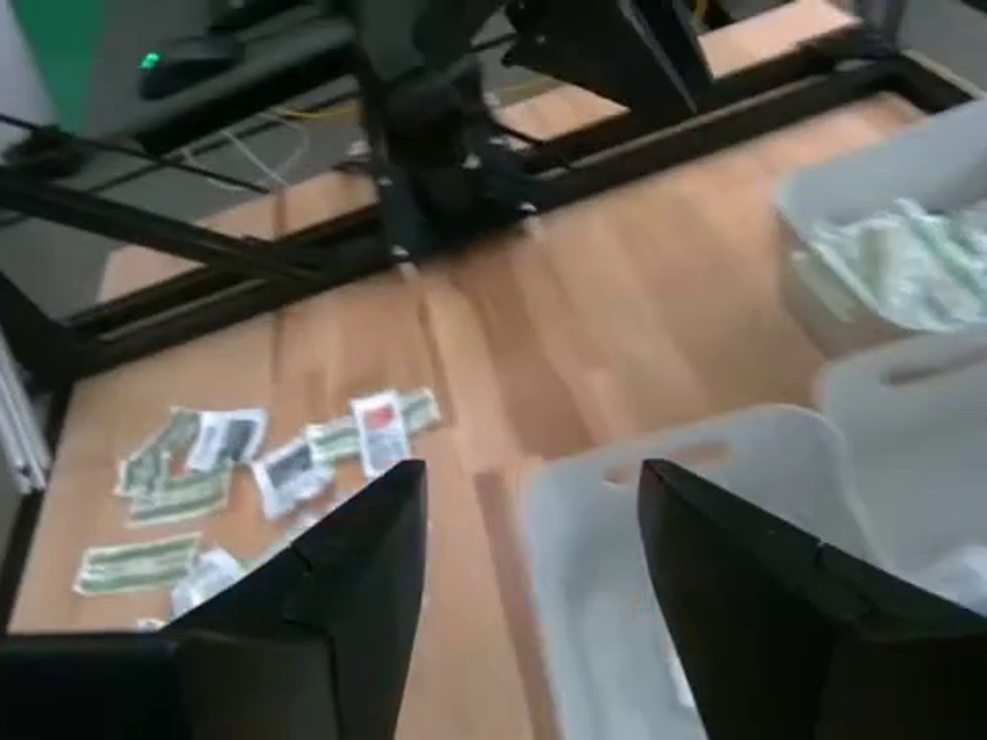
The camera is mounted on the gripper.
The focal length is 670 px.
* **the small white packet at <377, 410> distance to camera (cm):** 45.7
* **lateral gap to the small white packet at <377, 410> (cm):** left by 8.1
